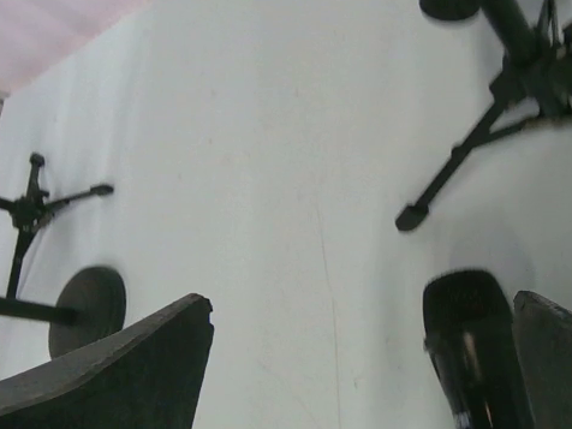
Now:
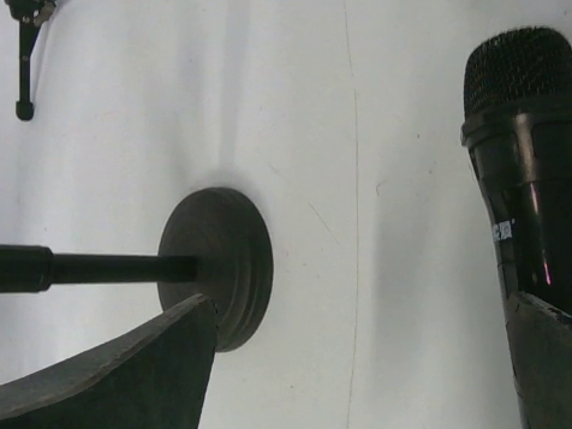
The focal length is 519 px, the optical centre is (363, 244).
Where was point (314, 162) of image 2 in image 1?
[299, 360]
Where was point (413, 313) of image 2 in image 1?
out of view
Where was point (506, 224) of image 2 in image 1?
[464, 414]
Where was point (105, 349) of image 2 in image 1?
on the gripper
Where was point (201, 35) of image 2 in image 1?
[195, 250]
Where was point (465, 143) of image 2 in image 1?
[427, 351]
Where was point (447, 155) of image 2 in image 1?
[411, 356]
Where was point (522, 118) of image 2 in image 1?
[468, 335]
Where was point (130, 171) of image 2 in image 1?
hidden
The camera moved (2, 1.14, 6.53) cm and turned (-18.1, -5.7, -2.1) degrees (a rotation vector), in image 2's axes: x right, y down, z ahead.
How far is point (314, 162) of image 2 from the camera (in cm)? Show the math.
Match in image 1: (299, 360)
Lens distortion: small
Without the rotation = (299, 360) rotated by (18.1, 5.7, 2.1) degrees = (351, 192)
Parallax in x = 351 - 314 = 37 px
Pixels from centre = 351 - 363 = -12 px
Depth = (focal length * move right - pixels from centre * move ahead) / parallax = (519 * 2 - (-12) * 6.53) / 37 = (1038 - (-78.36)) / 37 = 1116.36 / 37 = 30.2 cm
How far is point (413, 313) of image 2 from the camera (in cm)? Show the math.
Match in image 1: out of view, so can't triangulate
Depth by eye ~ 25.4 cm
